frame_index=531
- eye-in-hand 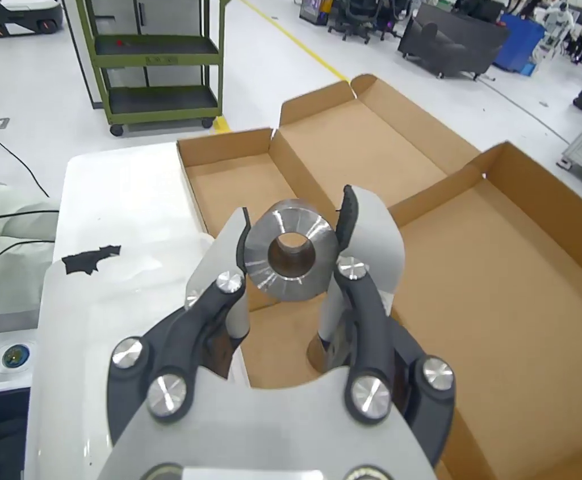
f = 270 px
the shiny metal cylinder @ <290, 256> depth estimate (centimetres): 12
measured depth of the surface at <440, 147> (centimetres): 47
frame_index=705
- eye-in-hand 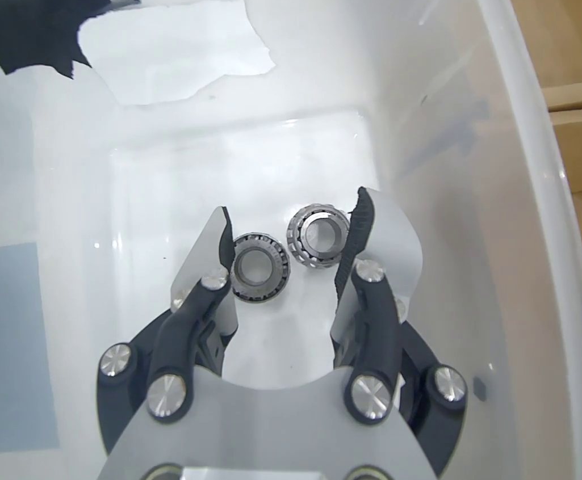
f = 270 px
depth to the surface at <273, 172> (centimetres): 17
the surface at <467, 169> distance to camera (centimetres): 10
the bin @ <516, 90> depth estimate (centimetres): 7
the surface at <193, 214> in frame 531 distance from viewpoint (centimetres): 49
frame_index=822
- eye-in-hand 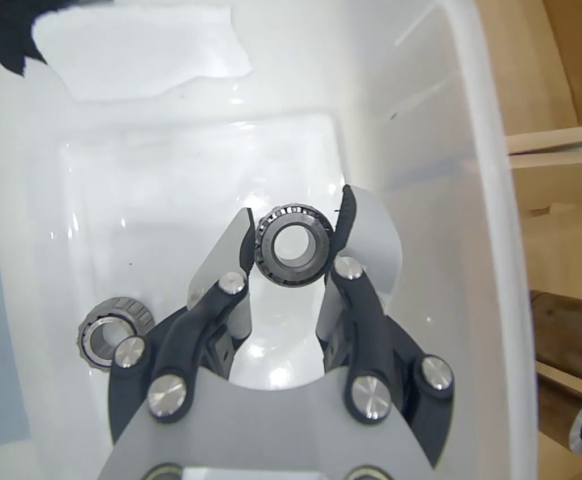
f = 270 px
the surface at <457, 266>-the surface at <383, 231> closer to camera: surface at <383, 231>
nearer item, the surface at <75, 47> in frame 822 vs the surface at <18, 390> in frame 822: surface at <75, 47> in frame 822
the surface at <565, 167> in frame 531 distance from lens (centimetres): 217
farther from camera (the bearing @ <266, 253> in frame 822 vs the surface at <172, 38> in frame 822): bearing @ <266, 253> in frame 822
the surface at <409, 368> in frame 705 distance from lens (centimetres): 8
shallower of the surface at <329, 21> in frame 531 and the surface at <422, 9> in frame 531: surface at <422, 9> in frame 531
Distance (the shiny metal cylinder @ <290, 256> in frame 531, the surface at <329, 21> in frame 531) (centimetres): 414
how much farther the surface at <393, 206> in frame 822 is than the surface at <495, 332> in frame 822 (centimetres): 5
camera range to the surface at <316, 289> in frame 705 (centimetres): 16
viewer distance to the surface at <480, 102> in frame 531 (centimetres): 268
